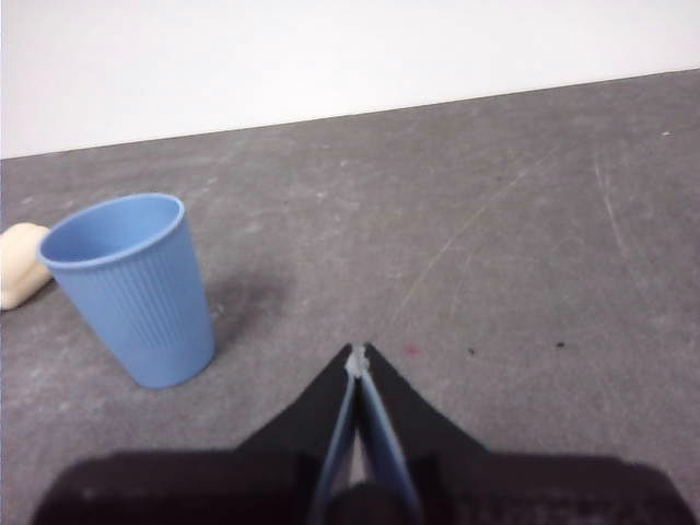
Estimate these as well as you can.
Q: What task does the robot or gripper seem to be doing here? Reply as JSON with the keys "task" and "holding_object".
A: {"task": "unclear, possibly about to handle something on the grey surface", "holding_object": false}
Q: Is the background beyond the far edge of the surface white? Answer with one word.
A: Yes
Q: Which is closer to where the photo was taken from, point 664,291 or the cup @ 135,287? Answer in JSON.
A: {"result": "cup @ 135,287"}
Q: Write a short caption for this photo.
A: Blue cup on a grey surface, seen past a gripper
